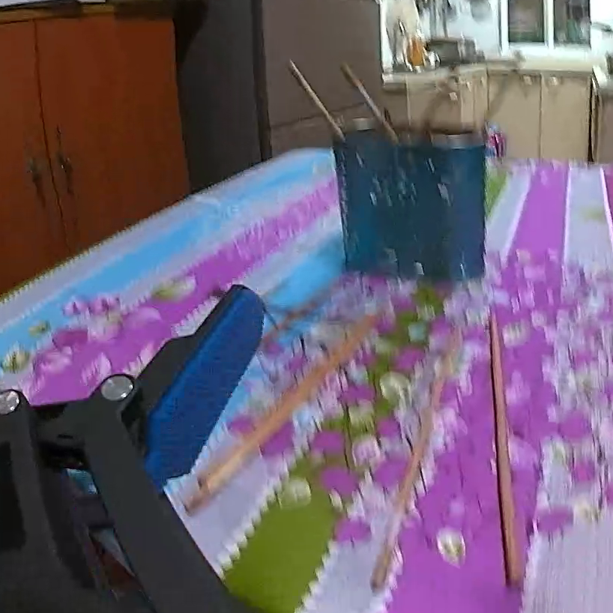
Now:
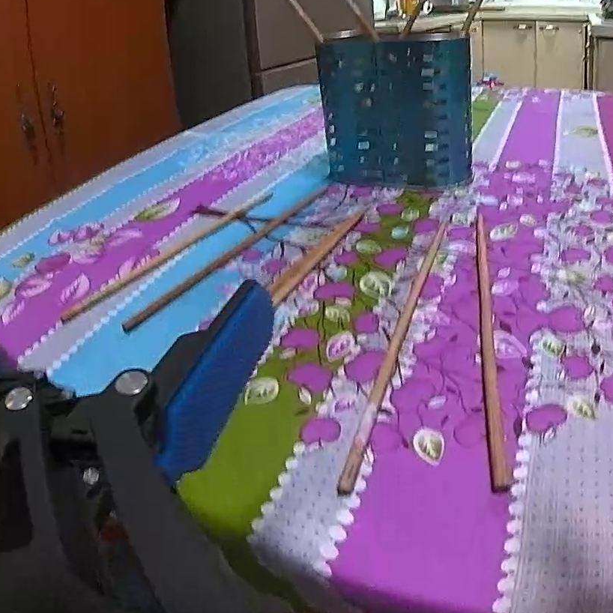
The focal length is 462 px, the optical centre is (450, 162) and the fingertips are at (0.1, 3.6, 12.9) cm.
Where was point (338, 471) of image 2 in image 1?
[371, 568]
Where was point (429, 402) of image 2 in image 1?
[450, 508]
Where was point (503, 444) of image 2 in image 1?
[517, 547]
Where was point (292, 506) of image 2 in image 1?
[331, 599]
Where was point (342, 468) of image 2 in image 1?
[375, 566]
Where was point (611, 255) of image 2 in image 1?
out of view
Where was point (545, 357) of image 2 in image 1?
[554, 463]
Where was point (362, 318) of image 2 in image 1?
[384, 424]
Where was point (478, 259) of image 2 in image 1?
[492, 362]
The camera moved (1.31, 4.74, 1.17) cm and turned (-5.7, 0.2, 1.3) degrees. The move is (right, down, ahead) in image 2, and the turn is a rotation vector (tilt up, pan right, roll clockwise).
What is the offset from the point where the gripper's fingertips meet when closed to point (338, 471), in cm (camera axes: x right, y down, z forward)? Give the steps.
In image 1: (371, 568)
Lens distortion: noticeable, but triangulation still works here
Without the rotation = (371, 568) rotated by (5.7, -0.2, -1.3) degrees = (383, 495)
Shift in x = 383 − 338 = 45 px
Pixels from centre = 383 − 450 = -67 px
Depth = (focal length × move right − pixels from centre × move ahead) / shift = (462 × 1.31 − (-67) × 1.17) / 45 = (605.22 − (-78.39)) / 45 = 683.61 / 45 = 15.2 cm
Right of the camera ≈ -4.5 cm
Down from the camera ≈ 12.5 cm
From the fingertips = (right, down, depth) − fingertips = (-4.5, 12.5, 15.2) − (0.1, 3.6, 12.9) = (-4.6, 8.9, 2.3) cm
If I closed now, would that point be between the fingertips? no
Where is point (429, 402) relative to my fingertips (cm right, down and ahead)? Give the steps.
In image 1: (450, 508)
Lens distortion: too large to triangulate
Estimated depth ≈ 19.6 cm
Right of the camera ≈ -1.0 cm
Down from the camera ≈ 11.3 cm
From the fingertips = (right, down, depth) − fingertips = (-1.0, 11.3, 19.6) − (0.1, 3.6, 12.9) = (-1.1, 7.7, 6.7) cm
If I closed now, would that point be between the fingertips? no
